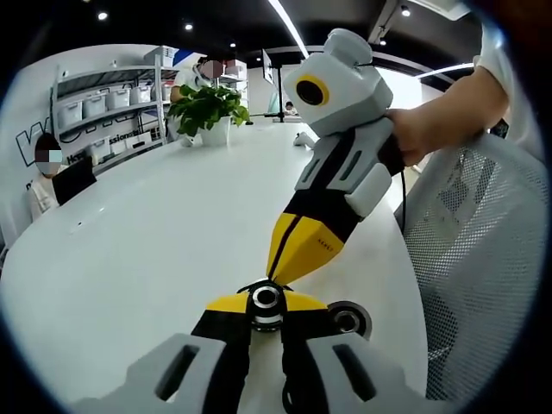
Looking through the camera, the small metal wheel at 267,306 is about twelve centimetres away.
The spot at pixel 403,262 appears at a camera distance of sixteen centimetres.
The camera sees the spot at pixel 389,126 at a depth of nine centimetres.
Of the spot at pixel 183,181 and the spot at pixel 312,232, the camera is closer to the spot at pixel 312,232.
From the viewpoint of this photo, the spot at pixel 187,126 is sixty-six centimetres away.
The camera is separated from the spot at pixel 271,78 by one hundred seventy-seven centimetres.
